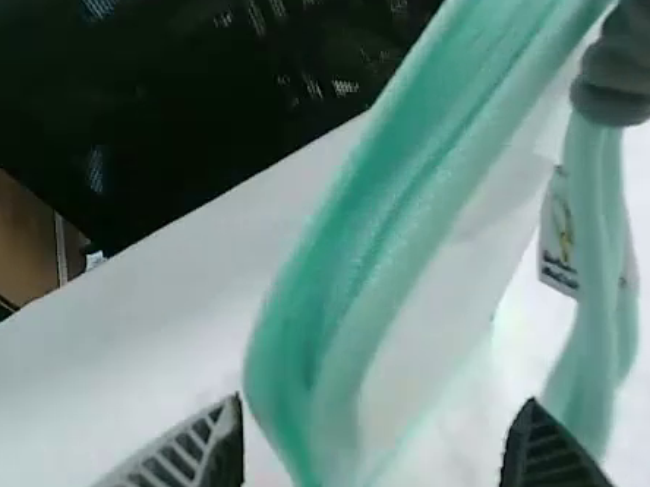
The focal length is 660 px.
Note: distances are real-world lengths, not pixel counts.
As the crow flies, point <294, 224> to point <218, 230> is 0.061m.
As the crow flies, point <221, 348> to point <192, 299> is 0.054m.
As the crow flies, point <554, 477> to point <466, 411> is 0.189m.
